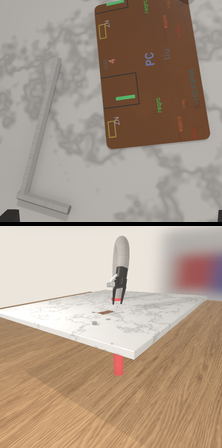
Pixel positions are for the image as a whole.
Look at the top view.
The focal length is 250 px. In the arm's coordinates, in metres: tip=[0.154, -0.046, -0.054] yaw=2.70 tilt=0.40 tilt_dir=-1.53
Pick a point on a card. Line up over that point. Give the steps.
Card: at (149, 73)
Where the gripper would land: (132, 200)
Gap right in the picture ≈ 0.010 m
Gap up in the picture ≈ 0.067 m
Picture right, in the arm's axes = (cos(yaw), sin(yaw)) = (cos(2.70), sin(2.70)) = (-0.904, 0.427)
Picture up, in the arm's axes = (-sin(yaw), cos(yaw)) = (-0.427, -0.904)
Move = gap right * picture right + gap up * picture up = 0.010 * (-0.904, 0.427) + 0.067 * (-0.427, -0.904) = (-0.038, -0.056) m
New position = tip + move = (0.154, -0.046) + (-0.038, -0.056) = (0.116, -0.102) m
Distance to move = sqrt((-0.038)^2 + (-0.056)^2) = 0.068 m
Lined up already (within 0.02 m)? 0.068 >= 0.02, so no
